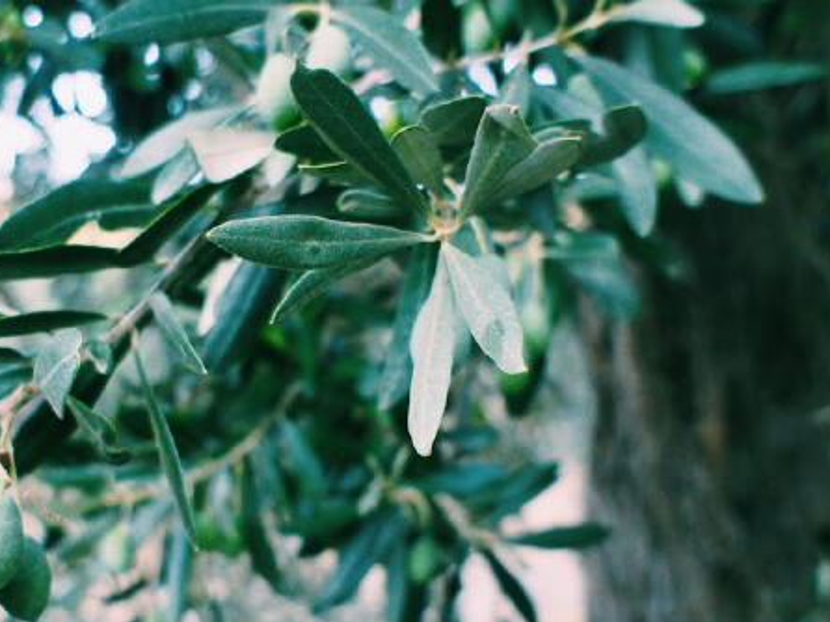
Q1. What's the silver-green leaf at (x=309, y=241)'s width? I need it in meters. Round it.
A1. Probably around 0.01 m.

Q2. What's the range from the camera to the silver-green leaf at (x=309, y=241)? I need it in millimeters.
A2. About 279 mm from the camera.

